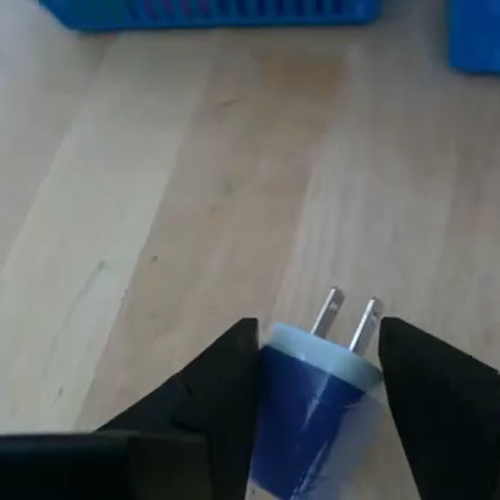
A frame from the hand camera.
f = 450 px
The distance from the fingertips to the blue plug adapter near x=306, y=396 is 0.02 m.
